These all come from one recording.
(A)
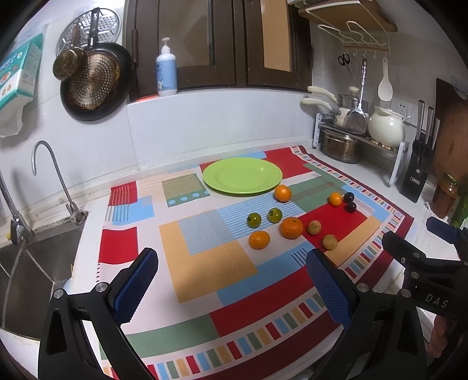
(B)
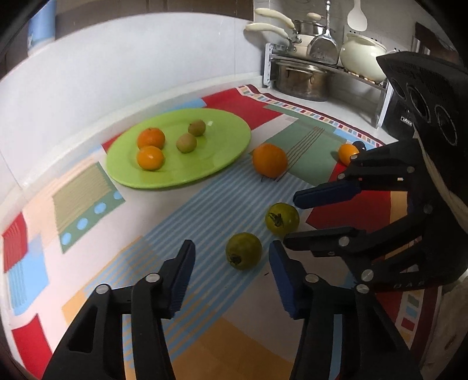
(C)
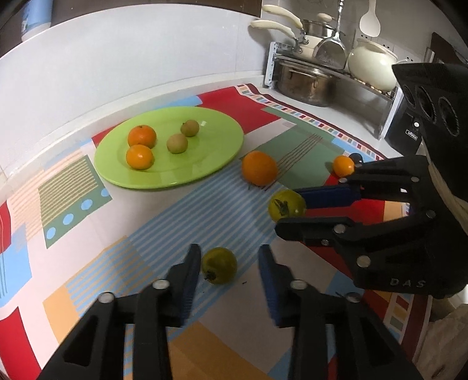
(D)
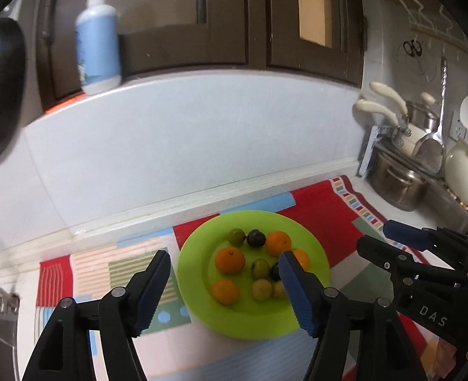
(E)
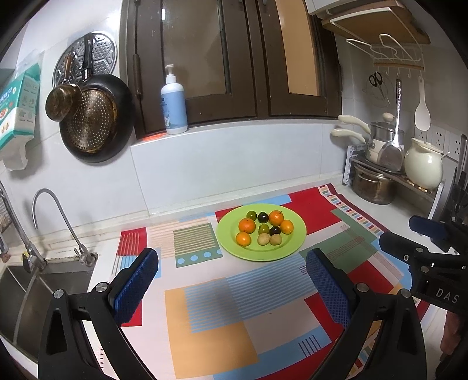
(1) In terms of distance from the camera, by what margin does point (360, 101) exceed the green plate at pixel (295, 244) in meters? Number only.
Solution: 0.130
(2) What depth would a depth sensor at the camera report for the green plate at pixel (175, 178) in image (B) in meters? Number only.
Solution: 0.180
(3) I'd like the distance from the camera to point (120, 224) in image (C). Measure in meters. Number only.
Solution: 0.161
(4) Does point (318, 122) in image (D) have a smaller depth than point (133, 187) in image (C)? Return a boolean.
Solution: false
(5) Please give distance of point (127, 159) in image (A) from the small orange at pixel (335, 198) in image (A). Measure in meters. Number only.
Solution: 0.566
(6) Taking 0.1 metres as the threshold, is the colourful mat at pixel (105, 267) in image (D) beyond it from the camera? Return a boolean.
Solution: true
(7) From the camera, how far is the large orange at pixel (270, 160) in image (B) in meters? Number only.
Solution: 0.179
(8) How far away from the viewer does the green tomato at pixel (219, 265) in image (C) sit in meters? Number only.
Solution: 0.122
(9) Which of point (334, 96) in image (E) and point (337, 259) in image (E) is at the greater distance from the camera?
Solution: point (334, 96) in image (E)
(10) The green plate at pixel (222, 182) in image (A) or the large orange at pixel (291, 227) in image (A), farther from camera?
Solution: green plate
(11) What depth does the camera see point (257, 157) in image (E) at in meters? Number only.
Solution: 0.495
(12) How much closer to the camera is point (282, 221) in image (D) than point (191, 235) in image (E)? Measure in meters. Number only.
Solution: 0.119
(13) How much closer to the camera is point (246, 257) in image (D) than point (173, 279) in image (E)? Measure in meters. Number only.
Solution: 0.050
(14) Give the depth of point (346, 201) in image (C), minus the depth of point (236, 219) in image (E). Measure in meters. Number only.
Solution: -0.349
